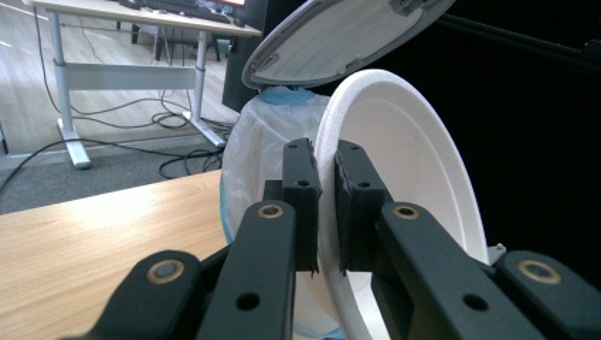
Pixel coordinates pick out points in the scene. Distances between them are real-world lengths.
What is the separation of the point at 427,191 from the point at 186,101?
257.5cm

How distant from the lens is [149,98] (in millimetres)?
2380

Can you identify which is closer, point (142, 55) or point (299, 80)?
point (299, 80)

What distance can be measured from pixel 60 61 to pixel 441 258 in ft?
6.530

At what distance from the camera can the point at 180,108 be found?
237.3 cm

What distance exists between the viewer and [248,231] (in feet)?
0.224

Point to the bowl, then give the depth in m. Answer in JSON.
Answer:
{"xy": [404, 155], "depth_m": 0.212}

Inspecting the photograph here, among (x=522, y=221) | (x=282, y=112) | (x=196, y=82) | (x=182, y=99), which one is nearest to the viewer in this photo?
(x=282, y=112)

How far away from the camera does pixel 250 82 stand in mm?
326

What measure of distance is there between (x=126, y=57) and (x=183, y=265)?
348.6 centimetres

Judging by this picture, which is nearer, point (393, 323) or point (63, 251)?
point (393, 323)

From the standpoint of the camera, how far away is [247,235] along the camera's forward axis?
6.7 cm

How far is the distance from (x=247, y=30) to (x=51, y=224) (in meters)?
1.504

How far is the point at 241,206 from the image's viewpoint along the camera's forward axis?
323 mm

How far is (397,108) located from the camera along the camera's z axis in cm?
19.8

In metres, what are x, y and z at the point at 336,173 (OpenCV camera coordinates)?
(0.012, 0.001, 0.101)

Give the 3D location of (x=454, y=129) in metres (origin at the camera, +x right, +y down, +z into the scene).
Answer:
(0.570, -0.151, 1.138)

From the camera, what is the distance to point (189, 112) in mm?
2328
